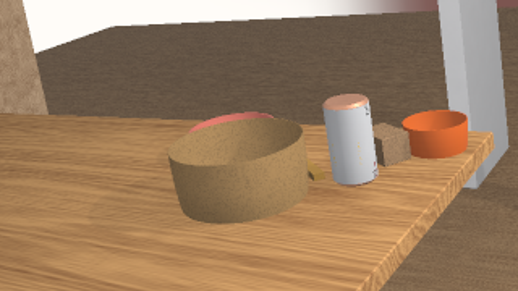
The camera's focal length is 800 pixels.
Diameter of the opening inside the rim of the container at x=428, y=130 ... 9.6 cm
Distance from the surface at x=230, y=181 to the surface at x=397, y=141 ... 28.5 cm
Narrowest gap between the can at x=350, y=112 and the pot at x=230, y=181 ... 3.3 cm
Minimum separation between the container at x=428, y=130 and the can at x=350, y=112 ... 7.4 cm
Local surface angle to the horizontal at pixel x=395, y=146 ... 89 deg
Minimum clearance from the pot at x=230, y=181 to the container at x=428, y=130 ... 16.5 cm
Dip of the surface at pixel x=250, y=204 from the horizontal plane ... 85 deg
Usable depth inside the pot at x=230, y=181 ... 8.0 cm
